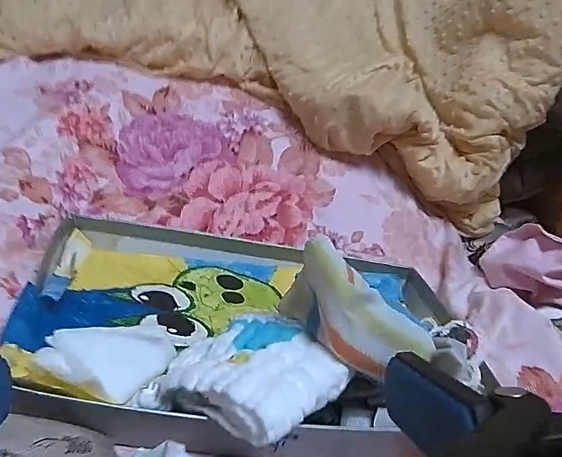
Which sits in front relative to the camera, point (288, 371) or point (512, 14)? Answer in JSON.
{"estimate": "point (288, 371)"}

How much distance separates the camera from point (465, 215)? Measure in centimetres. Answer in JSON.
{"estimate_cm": 76.1}

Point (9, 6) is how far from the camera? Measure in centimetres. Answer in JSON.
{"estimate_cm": 65.1}

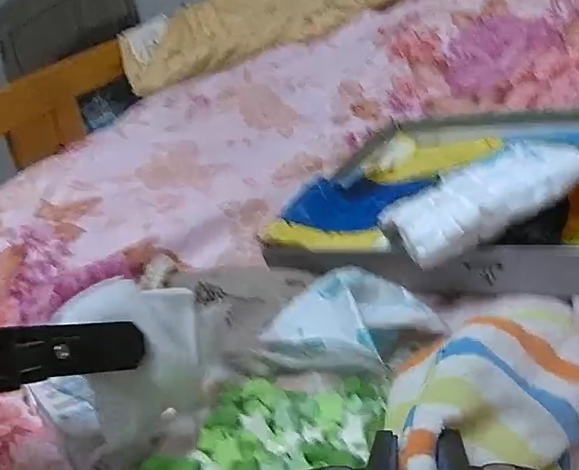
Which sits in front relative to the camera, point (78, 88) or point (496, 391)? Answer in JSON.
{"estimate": "point (496, 391)"}

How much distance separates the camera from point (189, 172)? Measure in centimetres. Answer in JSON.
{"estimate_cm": 54.0}

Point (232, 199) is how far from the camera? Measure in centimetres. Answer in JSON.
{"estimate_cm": 50.9}

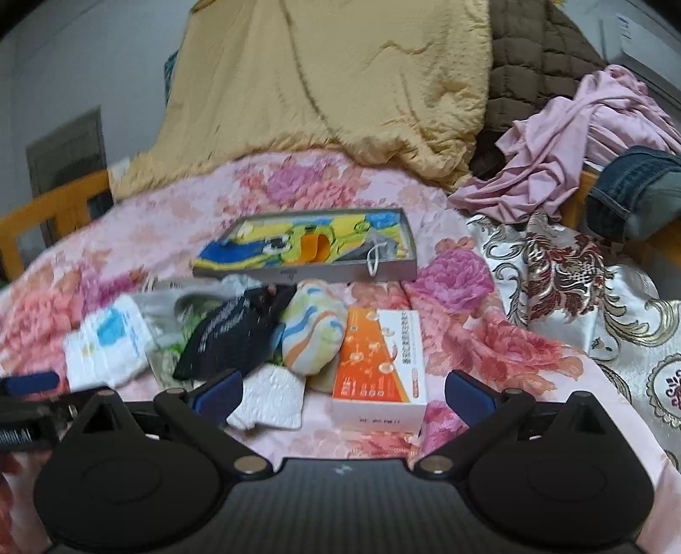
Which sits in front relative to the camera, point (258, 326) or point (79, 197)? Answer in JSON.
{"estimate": "point (258, 326)"}

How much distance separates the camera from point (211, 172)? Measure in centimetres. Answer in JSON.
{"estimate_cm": 79.4}

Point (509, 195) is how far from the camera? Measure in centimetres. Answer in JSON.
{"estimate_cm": 50.9}

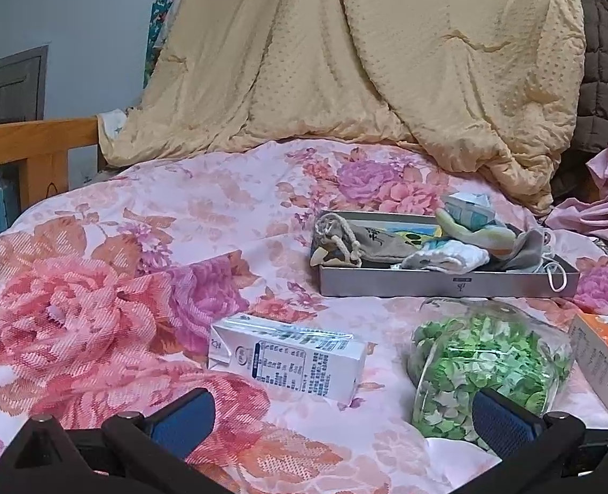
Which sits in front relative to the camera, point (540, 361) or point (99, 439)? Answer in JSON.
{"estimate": "point (99, 439)"}

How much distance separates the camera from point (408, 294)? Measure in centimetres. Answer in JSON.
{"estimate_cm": 44.8}

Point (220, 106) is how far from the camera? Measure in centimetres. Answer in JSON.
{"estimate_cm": 93.7}

